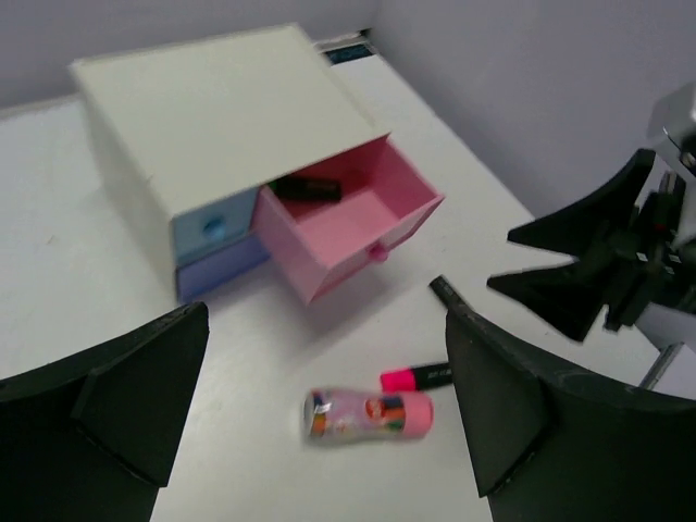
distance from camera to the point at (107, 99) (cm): 33.9
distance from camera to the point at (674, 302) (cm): 26.5
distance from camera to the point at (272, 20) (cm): 65.5
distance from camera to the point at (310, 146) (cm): 38.1
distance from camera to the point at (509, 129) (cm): 69.0
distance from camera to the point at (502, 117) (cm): 68.9
